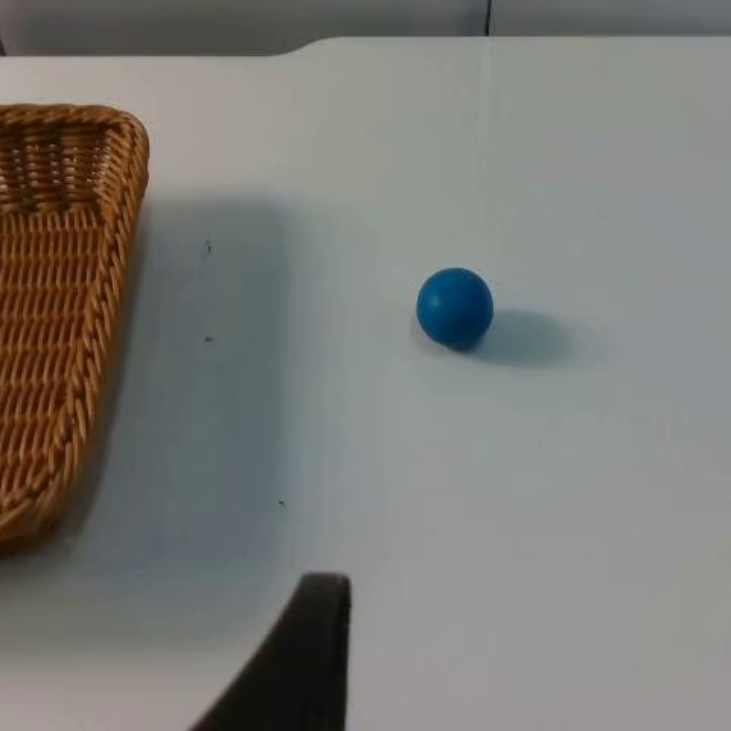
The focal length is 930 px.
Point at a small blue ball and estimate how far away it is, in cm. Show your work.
Position in the image: (453, 305)
Opposite edges: (419, 289), (491, 325)
Apparent span = √((491 - 419)² + (325 - 289)²) = 80 px
Physical span ≈ 4.4 cm
Distance = focal length × physical span / apparent span = 930 × 4.4 / 80 = 51.2 cm
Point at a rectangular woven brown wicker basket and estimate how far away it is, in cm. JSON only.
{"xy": [8, 305], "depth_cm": 53.2}
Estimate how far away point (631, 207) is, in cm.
60.2
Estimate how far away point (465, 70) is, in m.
0.710
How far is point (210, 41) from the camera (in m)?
0.783
